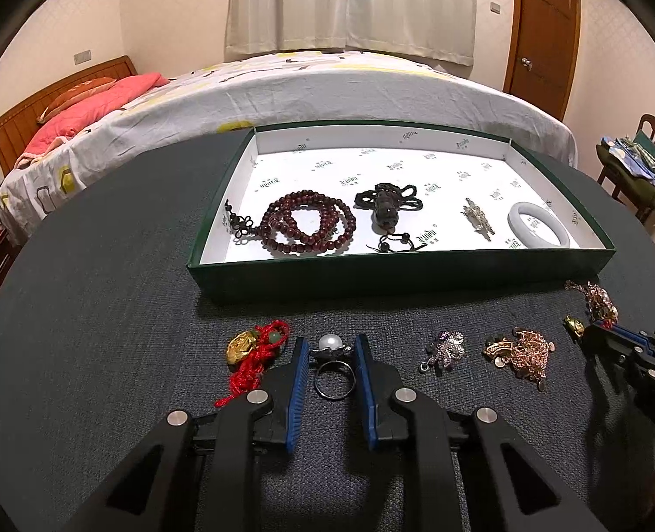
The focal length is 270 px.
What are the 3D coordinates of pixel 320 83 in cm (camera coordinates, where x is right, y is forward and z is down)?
(-1.5, 40.8, -33.6)

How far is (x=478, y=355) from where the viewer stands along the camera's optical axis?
4.73 inches

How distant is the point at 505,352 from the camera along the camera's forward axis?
4.52 inches

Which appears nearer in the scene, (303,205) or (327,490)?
(327,490)

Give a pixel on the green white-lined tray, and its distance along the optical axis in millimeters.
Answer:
(398, 275), 132 millimeters

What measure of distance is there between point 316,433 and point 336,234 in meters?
0.125

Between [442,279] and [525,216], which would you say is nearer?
[442,279]

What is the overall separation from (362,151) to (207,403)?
274 millimetres

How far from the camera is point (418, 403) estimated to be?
0.069 metres

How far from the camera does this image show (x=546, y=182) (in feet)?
0.708

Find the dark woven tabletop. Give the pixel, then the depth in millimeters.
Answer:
[111,336], 130 millimeters

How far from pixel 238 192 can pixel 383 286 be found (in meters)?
0.143

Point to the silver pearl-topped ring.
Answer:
[332,365]

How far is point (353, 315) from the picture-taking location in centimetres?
14.0

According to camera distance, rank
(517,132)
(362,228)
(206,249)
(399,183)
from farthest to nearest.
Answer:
(517,132), (399,183), (362,228), (206,249)

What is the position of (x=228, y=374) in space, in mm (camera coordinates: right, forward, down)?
(-50, 119, 53)

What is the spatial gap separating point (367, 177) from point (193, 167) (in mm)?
221

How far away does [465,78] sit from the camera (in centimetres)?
141.3

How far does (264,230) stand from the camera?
17.7 cm

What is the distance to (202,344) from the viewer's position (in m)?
0.130
